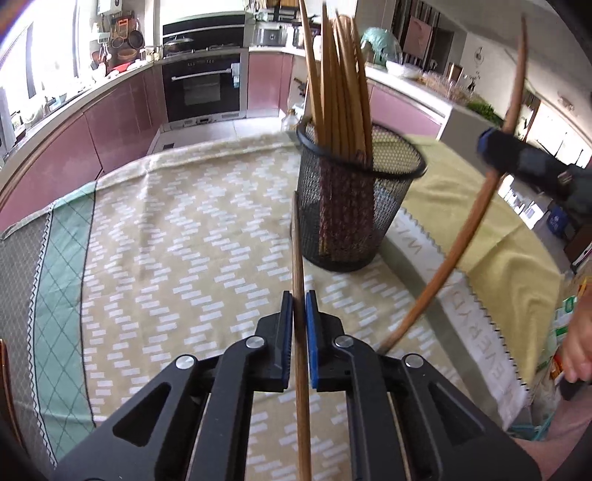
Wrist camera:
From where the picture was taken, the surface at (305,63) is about 1370 mm away.
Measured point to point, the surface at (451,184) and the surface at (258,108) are 2251 mm apart.
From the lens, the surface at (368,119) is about 153 mm away.
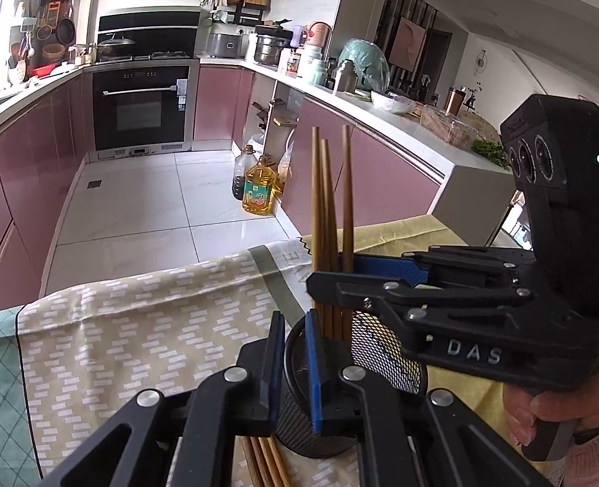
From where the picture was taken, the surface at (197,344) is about 230 mm away.
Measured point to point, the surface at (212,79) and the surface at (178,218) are 1142 mm apart.
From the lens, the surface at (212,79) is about 1823 mm away.
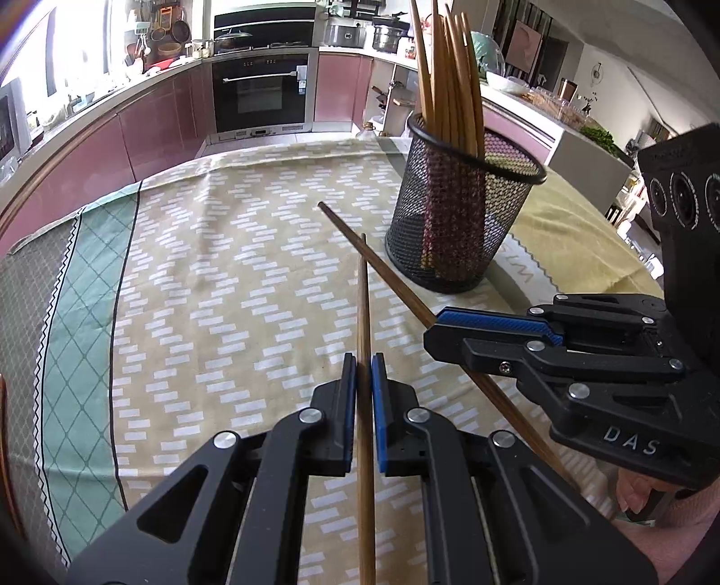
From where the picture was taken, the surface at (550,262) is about 225 mm away.
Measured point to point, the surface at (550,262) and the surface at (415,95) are 1452 mm apart.
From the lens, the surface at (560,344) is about 95 mm away.
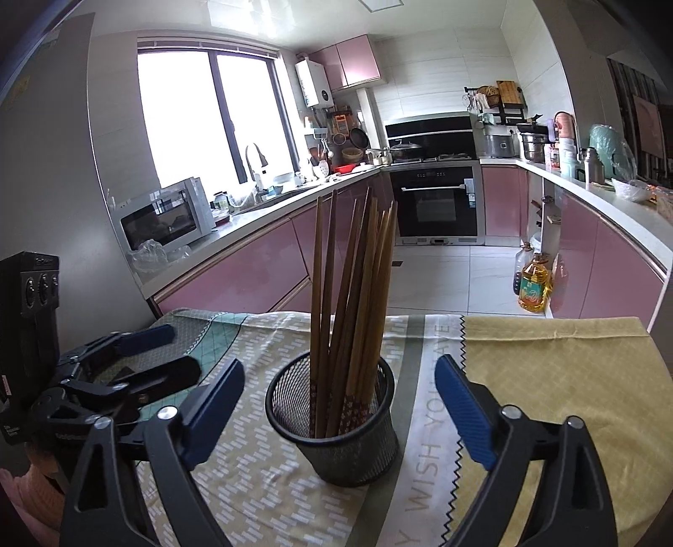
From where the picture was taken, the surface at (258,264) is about 982 mm away.
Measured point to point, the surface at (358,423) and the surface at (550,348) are 243 mm apart.
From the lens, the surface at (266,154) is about 1888 mm away.
